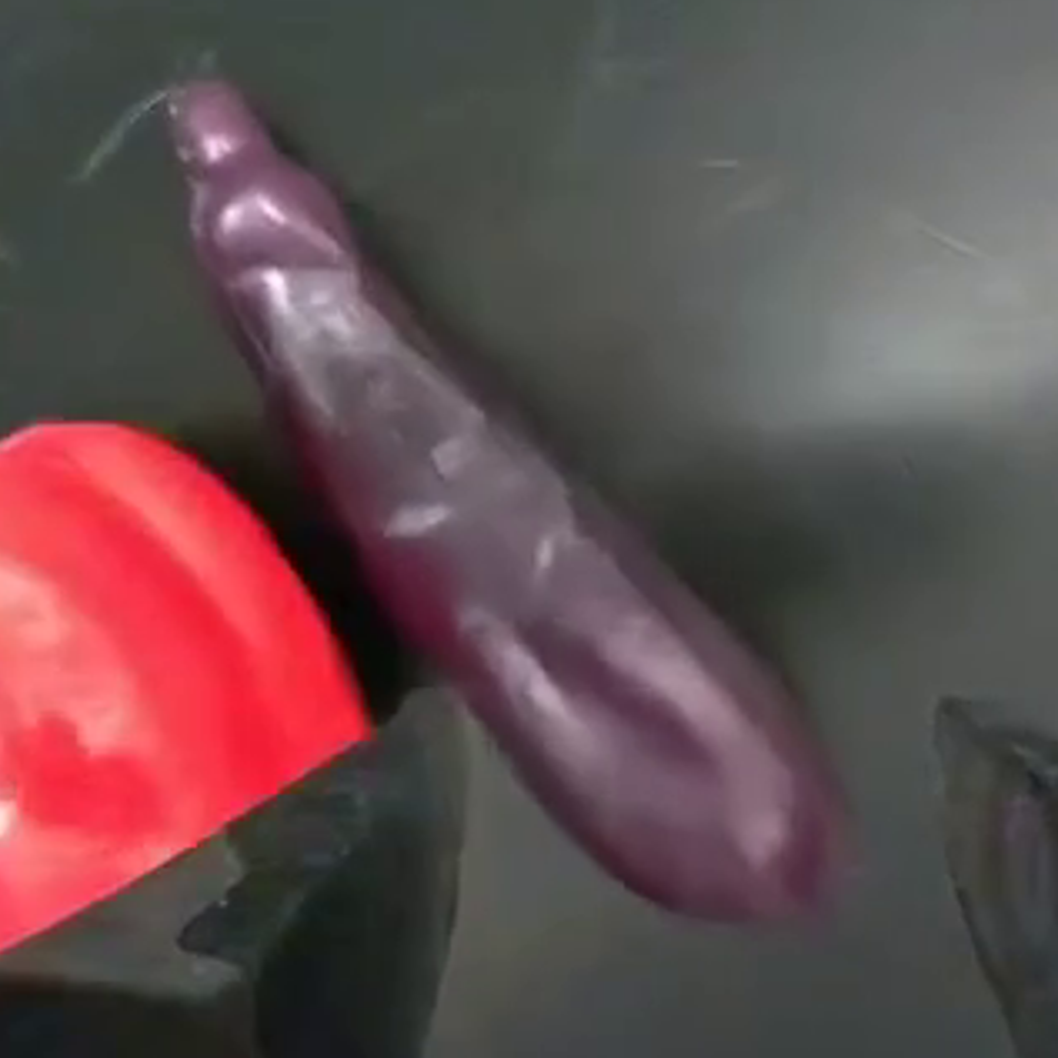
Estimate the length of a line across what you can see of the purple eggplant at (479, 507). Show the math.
Physical size ≈ 3.3 cm
Opposite edges: (380, 599), (543, 450)
Size in the image = √((543 - 380)² + (599 - 450)²) = 221 px
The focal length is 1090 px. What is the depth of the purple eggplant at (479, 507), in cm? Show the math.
Distance from the camera = focal length × physical size / size in the image = 1090 × 3.3 / 221 = 16.3 cm
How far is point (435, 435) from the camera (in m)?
0.16
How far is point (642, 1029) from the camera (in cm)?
21.0
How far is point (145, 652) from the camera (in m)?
0.14
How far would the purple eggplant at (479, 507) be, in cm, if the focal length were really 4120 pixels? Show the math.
Distance from the camera = focal length × physical size / size in the image = 4120 × 3.3 / 221 = 61.5 cm
